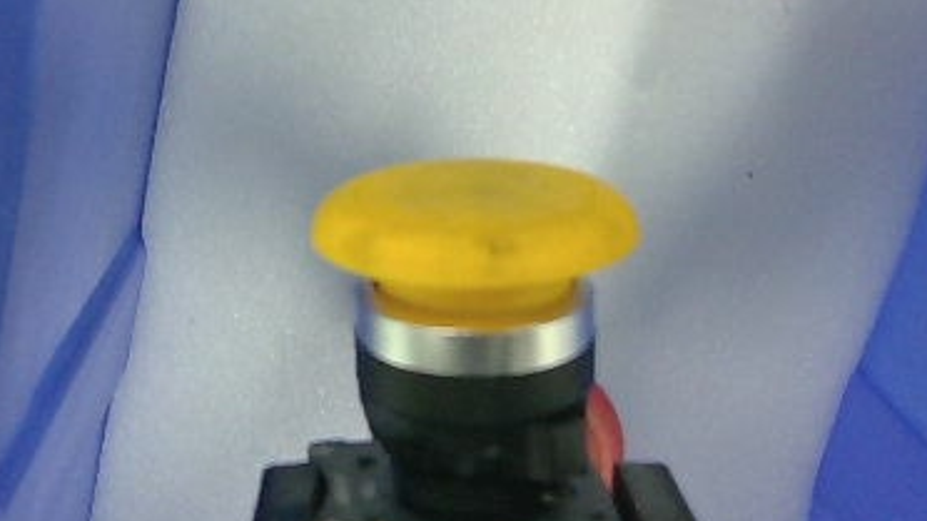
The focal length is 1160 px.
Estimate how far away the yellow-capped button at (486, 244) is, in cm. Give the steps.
Actual size ≈ 4.4 cm
Edge pixels: (315, 244), (636, 244)
Size in pixels = 636 - 315 = 321 px
Distance = focal length · actual size / size in pixels = 1160 · 4.4 / 321 = 15.9 cm
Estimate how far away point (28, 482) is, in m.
0.179
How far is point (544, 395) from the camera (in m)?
0.146
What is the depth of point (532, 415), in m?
0.146
